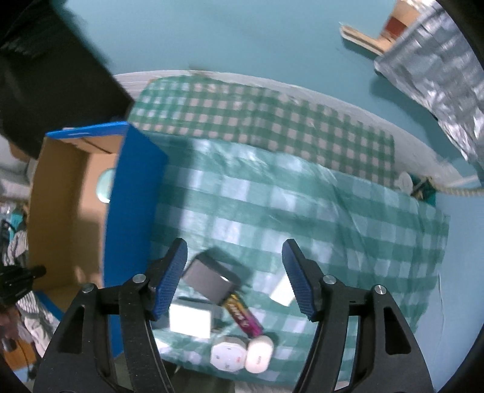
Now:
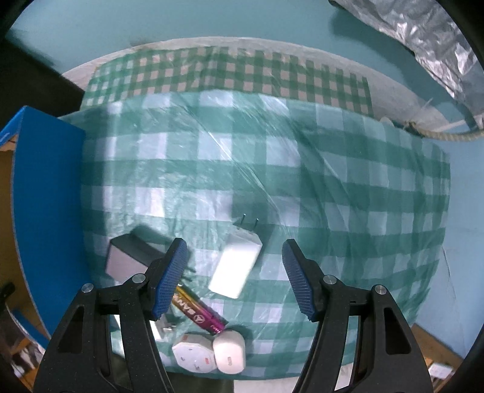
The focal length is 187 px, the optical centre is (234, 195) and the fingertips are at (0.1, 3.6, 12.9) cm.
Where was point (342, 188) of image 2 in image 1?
[361, 240]
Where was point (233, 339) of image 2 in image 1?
[265, 342]
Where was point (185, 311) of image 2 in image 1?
[235, 316]
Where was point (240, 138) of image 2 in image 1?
[302, 197]
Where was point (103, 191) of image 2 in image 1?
[183, 213]
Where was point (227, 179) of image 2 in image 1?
[288, 225]
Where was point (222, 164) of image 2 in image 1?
[286, 213]
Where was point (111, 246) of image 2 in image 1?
[195, 261]
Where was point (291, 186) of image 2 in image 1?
[329, 235]
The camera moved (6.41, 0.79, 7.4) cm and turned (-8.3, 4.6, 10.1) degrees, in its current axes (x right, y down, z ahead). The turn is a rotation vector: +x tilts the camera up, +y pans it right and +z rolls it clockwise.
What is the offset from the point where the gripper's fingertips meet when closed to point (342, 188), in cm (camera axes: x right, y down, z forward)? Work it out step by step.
Same point in image 1: (361, 240)
Lens distortion: too large to triangulate
Depth ≈ 18.0 cm
Right of the camera ≈ 11.8 cm
Down from the camera ≈ -0.8 cm
From the fingertips = (right, down, depth) - fingertips = (11.8, -0.8, 18.0) - (0.1, 3.6, 12.9) = (11.7, -4.4, 5.1) cm
Is that point where the fingertips would close? no
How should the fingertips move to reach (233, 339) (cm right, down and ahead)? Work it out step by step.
Same point in image 1: (265, 342)
Lens distortion: too large to triangulate
Depth ≈ 16.3 cm
Right of the camera ≈ -0.1 cm
Down from the camera ≈ 15.9 cm
From the fingertips = (right, down, depth) - fingertips = (-0.1, 15.9, 16.3) - (0.1, 3.6, 12.9) = (-0.2, 12.3, 3.4) cm
Is that point where the fingertips would close? no
